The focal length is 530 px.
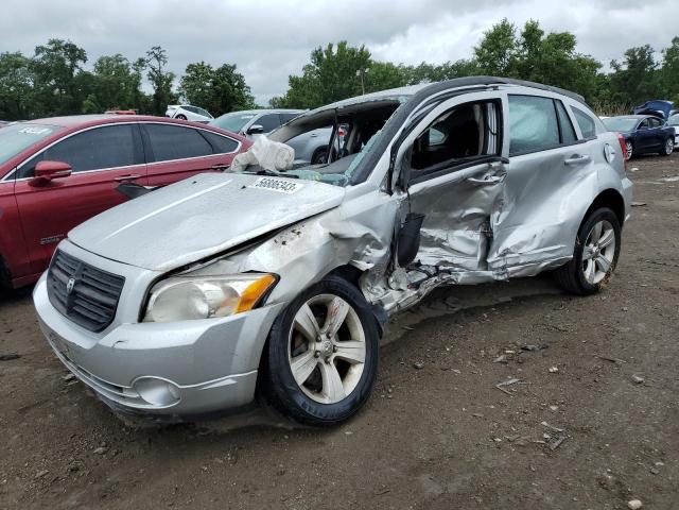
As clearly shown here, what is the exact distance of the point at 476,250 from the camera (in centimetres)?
356

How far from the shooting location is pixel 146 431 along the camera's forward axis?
8.76 feet

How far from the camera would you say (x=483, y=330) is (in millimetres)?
3736

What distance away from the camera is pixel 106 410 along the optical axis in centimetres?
286

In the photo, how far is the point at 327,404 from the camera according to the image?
8.29 feet

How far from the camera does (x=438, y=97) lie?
3293 mm

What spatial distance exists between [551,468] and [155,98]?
55169 mm

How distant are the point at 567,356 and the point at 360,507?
1.87 m

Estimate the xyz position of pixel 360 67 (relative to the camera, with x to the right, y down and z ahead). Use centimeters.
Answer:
(224, -2030, 5744)

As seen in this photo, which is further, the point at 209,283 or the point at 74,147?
the point at 74,147

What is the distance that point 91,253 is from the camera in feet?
8.38

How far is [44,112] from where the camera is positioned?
5603cm

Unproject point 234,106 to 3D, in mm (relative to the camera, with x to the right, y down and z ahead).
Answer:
(-8273, -11717, 41938)

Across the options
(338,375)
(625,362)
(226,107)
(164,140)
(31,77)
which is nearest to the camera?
(338,375)

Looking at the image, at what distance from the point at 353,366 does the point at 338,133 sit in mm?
2309

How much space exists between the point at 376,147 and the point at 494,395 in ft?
4.98

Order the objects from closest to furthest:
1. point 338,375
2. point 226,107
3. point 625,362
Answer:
point 338,375 < point 625,362 < point 226,107

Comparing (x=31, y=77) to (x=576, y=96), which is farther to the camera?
(x=31, y=77)

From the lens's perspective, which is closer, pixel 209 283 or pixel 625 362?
pixel 209 283

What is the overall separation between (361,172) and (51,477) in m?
2.07

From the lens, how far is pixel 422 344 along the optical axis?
353 centimetres

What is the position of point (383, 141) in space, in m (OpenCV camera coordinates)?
(0.25, -0.64, 2.98)

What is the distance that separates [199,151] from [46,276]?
9.34ft
